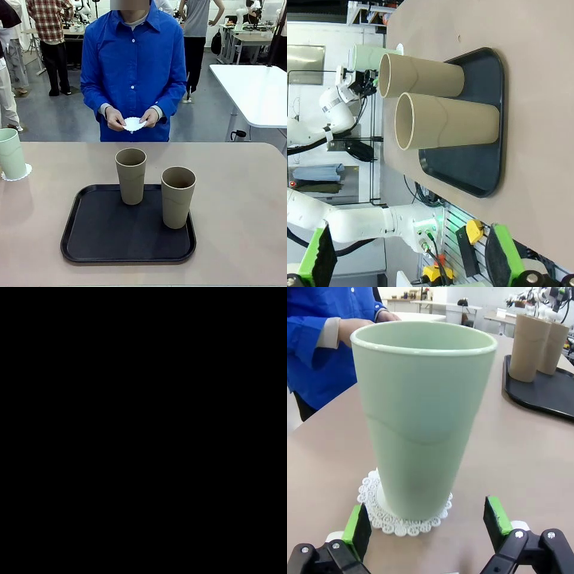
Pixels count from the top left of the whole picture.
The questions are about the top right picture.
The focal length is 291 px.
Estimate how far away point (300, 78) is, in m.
3.871
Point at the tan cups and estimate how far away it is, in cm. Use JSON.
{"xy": [447, 120], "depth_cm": 41.1}
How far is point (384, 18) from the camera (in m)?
3.228
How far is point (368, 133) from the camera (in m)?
4.204
